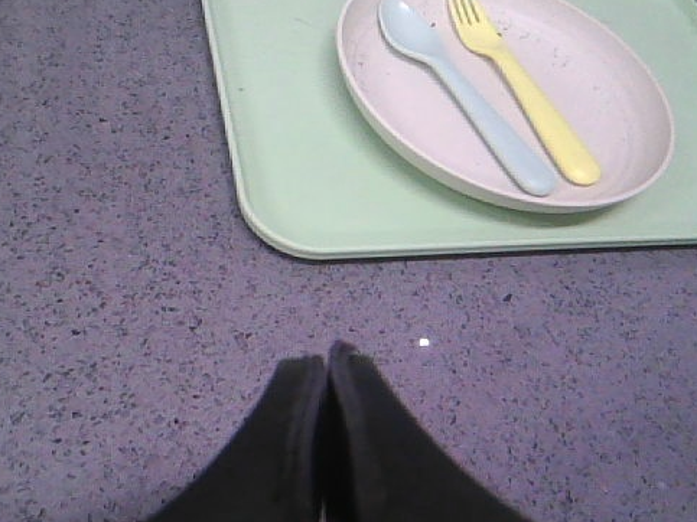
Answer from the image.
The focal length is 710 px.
Question: For point (x=269, y=234) and point (x=394, y=515), how much farther from the camera is the first? In meters, please.
Answer: 0.237

Question: For point (x=530, y=335) and point (x=38, y=368), how much farther from the camera is the first? In meters, please.
Answer: 0.069

Question: how far away is point (x=530, y=335) from point (x=681, y=341)
In meters, please.
Answer: 0.081

